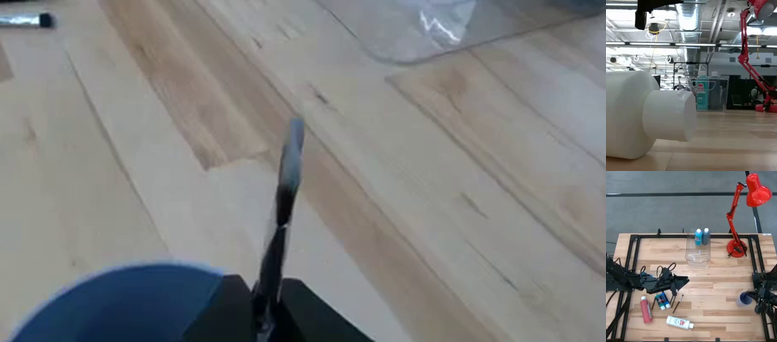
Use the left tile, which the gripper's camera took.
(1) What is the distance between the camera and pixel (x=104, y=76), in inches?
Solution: 15.3in.
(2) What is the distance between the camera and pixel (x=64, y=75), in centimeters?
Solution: 38.5cm.
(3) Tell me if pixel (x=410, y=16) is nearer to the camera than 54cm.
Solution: Yes.
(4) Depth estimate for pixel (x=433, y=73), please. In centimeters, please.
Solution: 43.0cm.
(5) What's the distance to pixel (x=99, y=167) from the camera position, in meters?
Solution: 0.328m.
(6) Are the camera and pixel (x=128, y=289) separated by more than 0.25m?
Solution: No.
